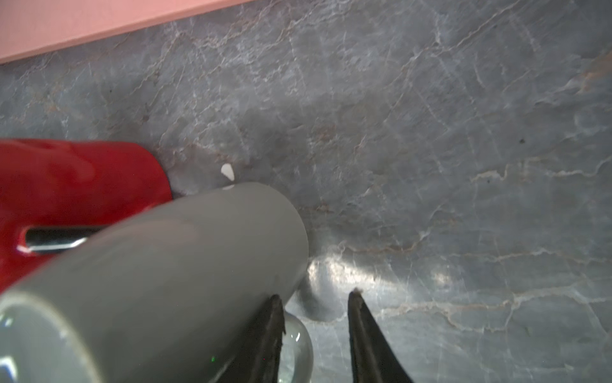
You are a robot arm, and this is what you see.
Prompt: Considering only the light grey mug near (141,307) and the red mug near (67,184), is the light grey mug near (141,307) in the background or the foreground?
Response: the foreground

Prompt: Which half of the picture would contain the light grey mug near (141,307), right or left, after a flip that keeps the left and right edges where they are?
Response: left

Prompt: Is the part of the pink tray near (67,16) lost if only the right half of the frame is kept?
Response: yes

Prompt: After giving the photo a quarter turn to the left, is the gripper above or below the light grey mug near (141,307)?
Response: above

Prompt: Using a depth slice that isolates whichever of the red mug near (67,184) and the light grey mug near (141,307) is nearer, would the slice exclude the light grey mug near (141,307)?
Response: no

